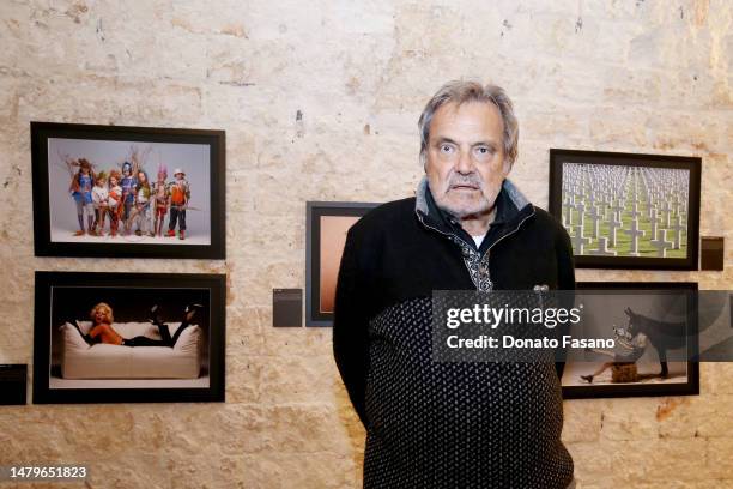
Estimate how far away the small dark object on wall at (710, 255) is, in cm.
236.5
